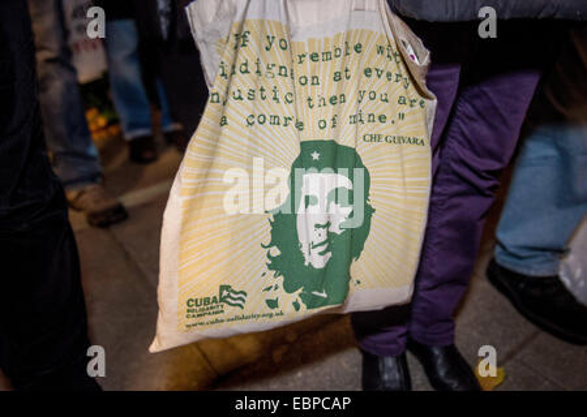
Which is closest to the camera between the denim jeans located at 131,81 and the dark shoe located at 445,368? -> dark shoe
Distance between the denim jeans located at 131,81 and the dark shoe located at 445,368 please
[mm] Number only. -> 1539
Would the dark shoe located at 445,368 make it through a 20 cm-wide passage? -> Yes.
